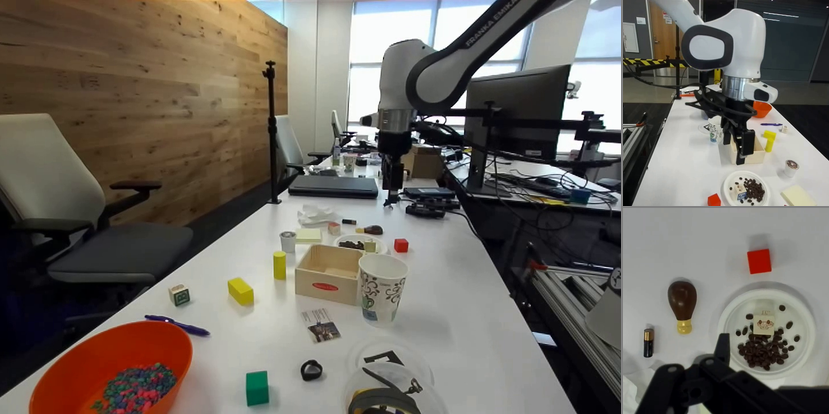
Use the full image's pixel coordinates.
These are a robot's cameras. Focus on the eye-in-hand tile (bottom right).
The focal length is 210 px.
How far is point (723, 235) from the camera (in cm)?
29.5
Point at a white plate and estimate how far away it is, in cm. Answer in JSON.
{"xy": [809, 330], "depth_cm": 31.4}
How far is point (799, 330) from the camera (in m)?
0.322
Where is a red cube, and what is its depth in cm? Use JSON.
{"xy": [759, 261], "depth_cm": 27.1}
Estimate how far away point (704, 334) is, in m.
0.345
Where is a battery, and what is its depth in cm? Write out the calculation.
Pixel: (648, 342)
Endpoints: (648, 357), (648, 325)
Apparent size = 357 - 325 = 32 px
Physical size: about 5.3 cm
Distance from the camera = focal length * physical size / apparent size = 210 * 5.3 / 32 = 34.8 cm
